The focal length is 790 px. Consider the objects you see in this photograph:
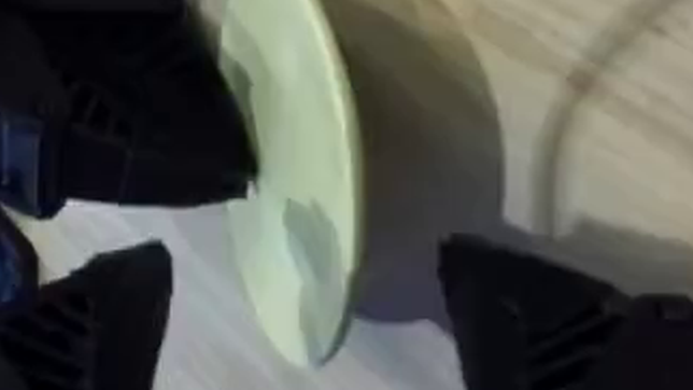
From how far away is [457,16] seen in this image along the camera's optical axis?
0.201m

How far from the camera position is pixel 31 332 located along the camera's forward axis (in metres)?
0.155

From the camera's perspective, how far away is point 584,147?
0.188 meters

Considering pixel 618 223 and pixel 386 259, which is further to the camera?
pixel 386 259

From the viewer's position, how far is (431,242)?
229mm

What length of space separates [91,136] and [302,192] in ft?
0.202

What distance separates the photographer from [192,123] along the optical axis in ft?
0.797

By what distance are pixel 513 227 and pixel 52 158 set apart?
127 mm

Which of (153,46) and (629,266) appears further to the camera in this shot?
(153,46)

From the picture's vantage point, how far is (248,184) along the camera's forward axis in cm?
25.5

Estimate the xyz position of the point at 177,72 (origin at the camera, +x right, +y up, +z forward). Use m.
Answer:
(-0.056, 0.040, 0.256)

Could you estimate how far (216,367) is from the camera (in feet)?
1.083

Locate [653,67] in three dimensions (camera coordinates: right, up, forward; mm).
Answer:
(65, 27, 172)

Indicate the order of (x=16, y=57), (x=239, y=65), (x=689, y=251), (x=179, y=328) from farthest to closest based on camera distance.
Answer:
(x=179, y=328) > (x=239, y=65) > (x=16, y=57) > (x=689, y=251)

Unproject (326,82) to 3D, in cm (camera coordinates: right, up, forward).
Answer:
(-0.5, 2.6, 18.2)

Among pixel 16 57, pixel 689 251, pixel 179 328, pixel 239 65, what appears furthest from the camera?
pixel 179 328

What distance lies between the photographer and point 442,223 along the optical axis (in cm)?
22.4

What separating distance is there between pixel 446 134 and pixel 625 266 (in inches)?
2.22

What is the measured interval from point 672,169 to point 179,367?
0.244 m

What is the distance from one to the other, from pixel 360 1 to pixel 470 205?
6.4 centimetres

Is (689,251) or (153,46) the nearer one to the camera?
(689,251)

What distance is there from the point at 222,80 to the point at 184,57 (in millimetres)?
15

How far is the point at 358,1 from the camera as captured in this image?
0.726ft
